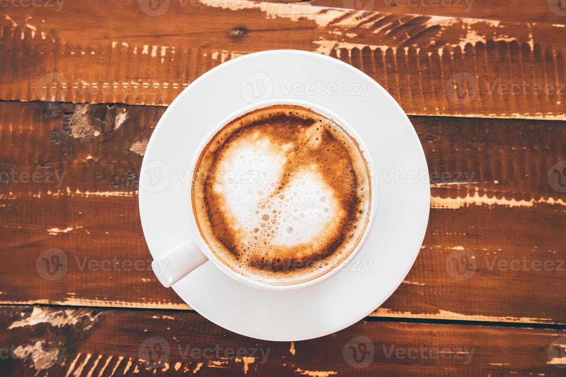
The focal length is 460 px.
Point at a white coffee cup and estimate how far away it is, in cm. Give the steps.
Location: (199, 246)
Edge pixels: (158, 279), (360, 139)
Apparent size = √((360 − 158)² + (279 − 139)²) = 246 px
Physical size ≈ 12.0 cm
Distance from the camera = focal length × physical size ÷ apparent size = 460 × 12.0 ÷ 246 = 22.4 cm
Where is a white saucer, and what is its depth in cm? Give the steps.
Location: (391, 190)
Edge pixels: (209, 72), (370, 312)
Apparent size = √((370 − 209)² + (312 − 72)²) = 289 px
Physical size ≈ 15.5 cm
Distance from the camera = focal length × physical size ÷ apparent size = 460 × 15.5 ÷ 289 = 24.7 cm
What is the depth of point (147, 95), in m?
0.288
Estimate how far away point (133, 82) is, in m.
0.288
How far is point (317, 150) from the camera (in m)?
0.241
